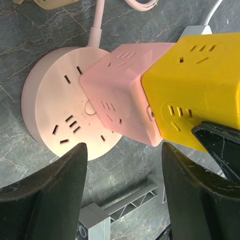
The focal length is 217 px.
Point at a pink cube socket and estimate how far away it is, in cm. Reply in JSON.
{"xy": [121, 90], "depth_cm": 14.3}
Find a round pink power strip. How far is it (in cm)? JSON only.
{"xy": [56, 110], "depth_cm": 16.7}
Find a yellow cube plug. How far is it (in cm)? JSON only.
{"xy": [206, 85], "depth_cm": 10.7}
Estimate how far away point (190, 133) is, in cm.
13.9
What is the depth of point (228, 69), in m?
0.107
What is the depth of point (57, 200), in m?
0.083
